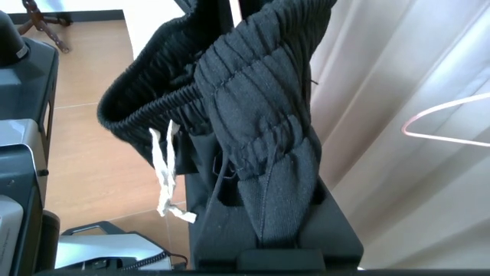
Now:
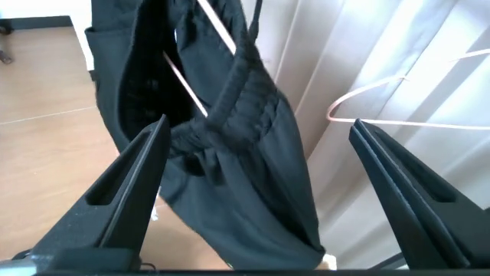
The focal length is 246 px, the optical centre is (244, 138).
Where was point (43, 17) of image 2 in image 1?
[98, 11]
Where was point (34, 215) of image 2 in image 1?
[80, 195]
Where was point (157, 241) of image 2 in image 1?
[187, 234]
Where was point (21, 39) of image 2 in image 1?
[78, 31]
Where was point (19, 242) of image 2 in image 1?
[66, 219]
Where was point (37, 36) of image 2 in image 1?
[92, 28]
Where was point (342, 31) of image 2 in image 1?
[403, 39]
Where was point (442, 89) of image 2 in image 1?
out of view
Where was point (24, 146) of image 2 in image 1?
[75, 130]
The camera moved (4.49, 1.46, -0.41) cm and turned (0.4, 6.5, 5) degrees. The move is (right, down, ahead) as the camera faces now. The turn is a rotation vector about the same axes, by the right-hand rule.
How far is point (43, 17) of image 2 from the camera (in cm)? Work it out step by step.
Match in image 1: (98, 11)
Lens distortion: too large to triangulate
Estimated depth ≈ 184.3 cm
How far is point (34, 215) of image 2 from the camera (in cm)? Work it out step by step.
Match in image 1: (80, 195)
Lens distortion: small
Corrected for the turn = (80, 195) rotated by (-0.4, -6.5, -5) degrees = (42, 219)
Disparity in x = 42 − 34 = 8 px, too small to triangulate
Estimated depth ≈ 107.0 cm
